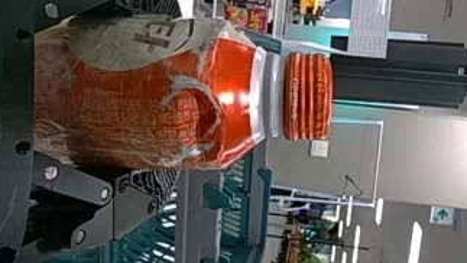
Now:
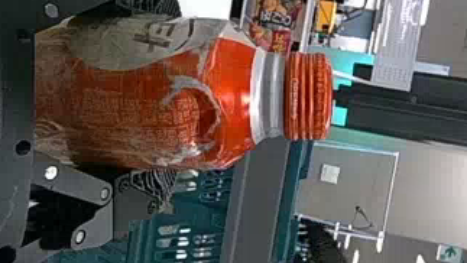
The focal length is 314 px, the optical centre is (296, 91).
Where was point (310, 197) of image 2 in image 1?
[300, 172]
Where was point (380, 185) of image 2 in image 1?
[369, 155]
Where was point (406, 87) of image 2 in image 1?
[382, 54]
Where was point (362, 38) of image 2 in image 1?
[346, 17]
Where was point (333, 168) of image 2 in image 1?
[322, 142]
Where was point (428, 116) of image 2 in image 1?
[405, 80]
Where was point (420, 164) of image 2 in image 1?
[404, 131]
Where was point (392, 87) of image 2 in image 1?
[368, 55]
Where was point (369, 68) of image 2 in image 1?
[345, 39]
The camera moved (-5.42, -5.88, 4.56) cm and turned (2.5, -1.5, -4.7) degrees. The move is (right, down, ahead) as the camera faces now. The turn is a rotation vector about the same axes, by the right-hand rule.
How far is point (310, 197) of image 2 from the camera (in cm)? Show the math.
In image 1: (300, 172)
Lens distortion: small
With the camera's turn undone = (300, 172) rotated by (-2.5, 1.5, 4.7) degrees = (301, 187)
Disparity in y = 187 - 197 = -10 px
Pixels from centre = 187 - 91 = 96 px
Depth = (focal length * move down - pixels from centre * move ahead) / disparity = (314 * (-5.88) - 96 * 4.56) / (-10) = (-1846.32 - 437.76) / (-10) = -2284.08 / (-10) = 228.4 cm
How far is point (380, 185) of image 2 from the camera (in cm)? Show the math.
In image 1: (369, 155)
Lens distortion: small
With the camera's turn undone = (369, 155) rotated by (-2.5, 1.5, 4.7) degrees = (372, 176)
Disparity in y = 176 - 185 = -9 px, too small to triangulate
Estimated depth ~ 226.0 cm
